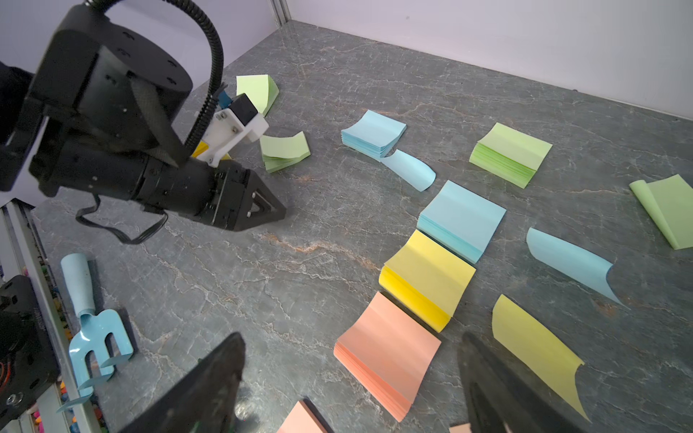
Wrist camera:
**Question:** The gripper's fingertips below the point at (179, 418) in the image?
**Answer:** Nope.

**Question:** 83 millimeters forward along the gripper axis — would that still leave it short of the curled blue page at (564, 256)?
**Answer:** Yep

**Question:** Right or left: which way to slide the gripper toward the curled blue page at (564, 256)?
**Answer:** Right for the curled blue page at (564, 256).

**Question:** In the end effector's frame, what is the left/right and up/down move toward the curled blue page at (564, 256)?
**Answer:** Move the gripper 234 millimeters right and 72 millimeters down.

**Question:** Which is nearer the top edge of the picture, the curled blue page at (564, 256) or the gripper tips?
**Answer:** The curled blue page at (564, 256) is closer to the top edge than the gripper tips.

